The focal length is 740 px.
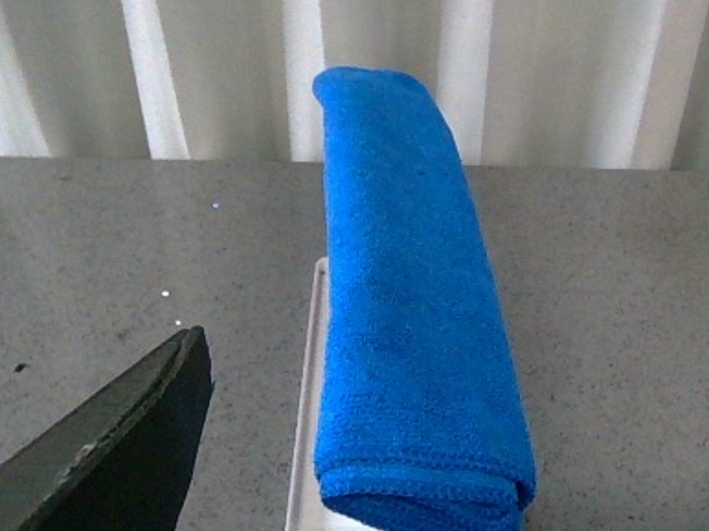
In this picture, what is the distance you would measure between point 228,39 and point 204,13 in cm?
3.7

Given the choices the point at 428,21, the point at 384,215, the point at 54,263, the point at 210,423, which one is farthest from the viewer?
the point at 428,21

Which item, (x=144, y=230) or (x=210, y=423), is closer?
(x=210, y=423)

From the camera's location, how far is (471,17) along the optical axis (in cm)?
62.9

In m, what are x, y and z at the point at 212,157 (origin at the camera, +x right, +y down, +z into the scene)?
(-0.141, -0.109, 0.748)

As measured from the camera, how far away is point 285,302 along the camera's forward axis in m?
0.553

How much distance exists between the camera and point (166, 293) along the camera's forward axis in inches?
22.28

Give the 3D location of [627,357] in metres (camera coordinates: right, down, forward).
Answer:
(0.187, 0.063, 0.494)

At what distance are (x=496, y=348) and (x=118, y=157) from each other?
576 millimetres

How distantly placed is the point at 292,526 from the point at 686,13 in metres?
0.531

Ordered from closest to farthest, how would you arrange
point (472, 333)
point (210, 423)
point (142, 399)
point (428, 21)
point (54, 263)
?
point (142, 399) → point (472, 333) → point (210, 423) → point (54, 263) → point (428, 21)

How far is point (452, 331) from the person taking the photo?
0.334 meters

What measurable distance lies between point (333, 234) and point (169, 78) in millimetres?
354

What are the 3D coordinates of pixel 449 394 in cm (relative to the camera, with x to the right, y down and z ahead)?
(3.9, 5.3, 30.6)

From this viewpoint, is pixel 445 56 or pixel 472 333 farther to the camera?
pixel 445 56

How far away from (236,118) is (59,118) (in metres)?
0.170

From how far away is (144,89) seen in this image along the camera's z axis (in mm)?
697

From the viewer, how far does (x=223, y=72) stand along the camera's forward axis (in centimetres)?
70.2

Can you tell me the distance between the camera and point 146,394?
87mm

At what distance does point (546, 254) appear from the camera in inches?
23.54

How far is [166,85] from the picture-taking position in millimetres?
681

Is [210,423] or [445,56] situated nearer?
[210,423]

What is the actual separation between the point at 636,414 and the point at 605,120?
35.7cm
